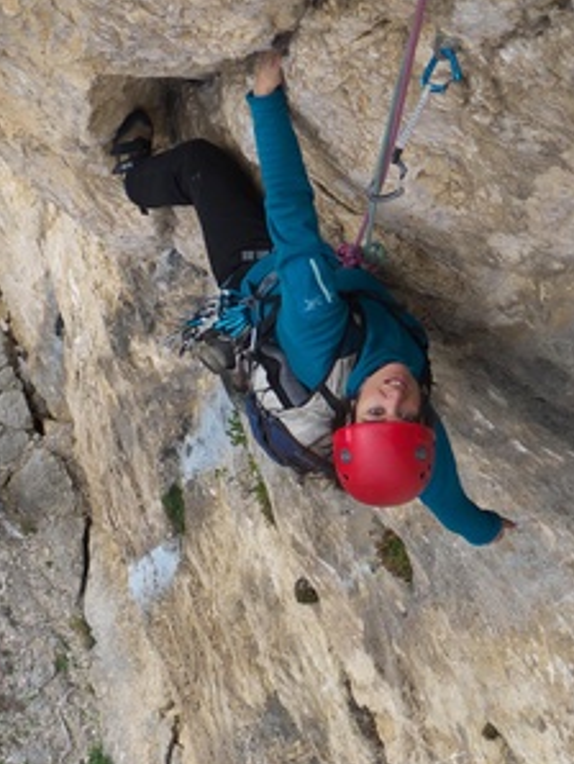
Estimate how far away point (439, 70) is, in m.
4.672
